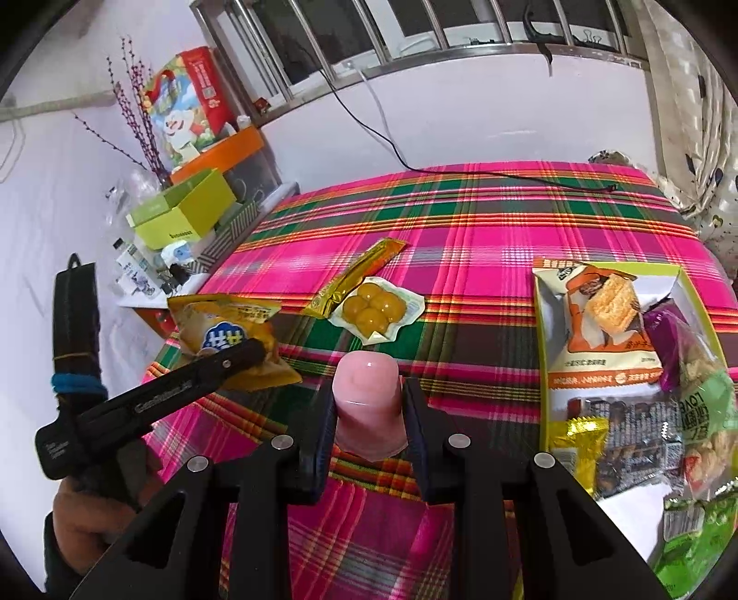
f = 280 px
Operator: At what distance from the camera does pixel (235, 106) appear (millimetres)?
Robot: I'd say 569 millimetres.
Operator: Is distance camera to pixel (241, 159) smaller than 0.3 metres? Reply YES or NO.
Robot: NO.
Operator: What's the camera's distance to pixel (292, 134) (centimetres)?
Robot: I'd estimate 64.4 centimetres.
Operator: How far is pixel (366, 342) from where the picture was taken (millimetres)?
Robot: Maybe 227 millimetres.
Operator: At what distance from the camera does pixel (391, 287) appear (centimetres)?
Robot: Close to 26.0 centimetres.
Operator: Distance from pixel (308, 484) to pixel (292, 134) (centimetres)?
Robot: Roughly 81.3 centimetres.
